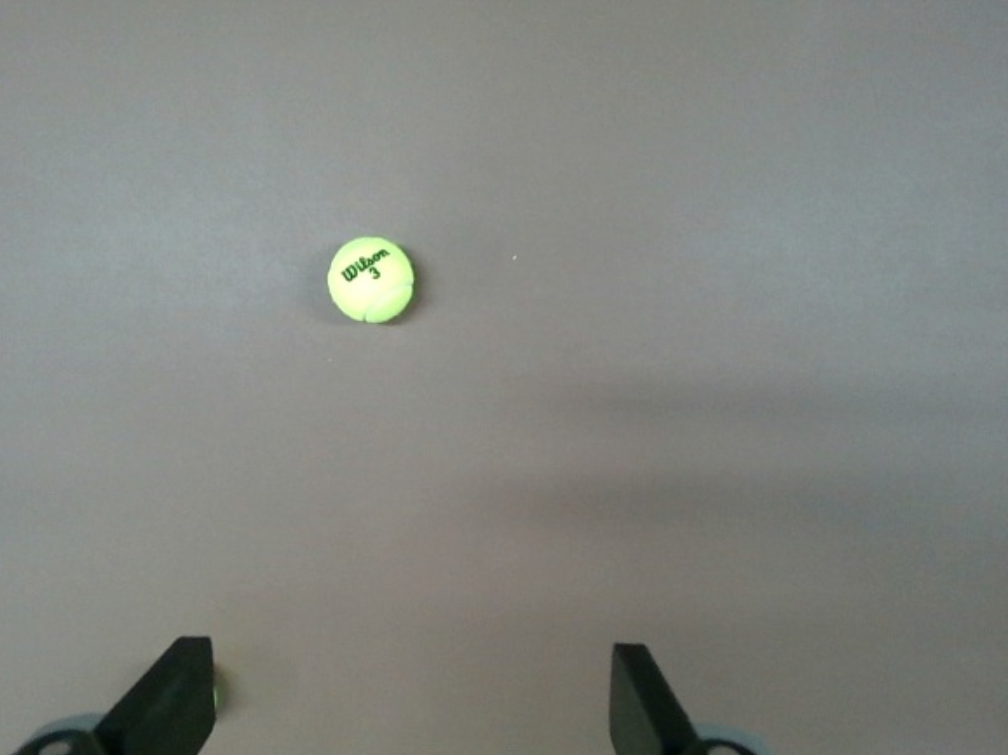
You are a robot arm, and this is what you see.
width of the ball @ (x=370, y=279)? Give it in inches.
Probably around 2.7 in.
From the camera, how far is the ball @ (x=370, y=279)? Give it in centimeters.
52.6 cm or so.
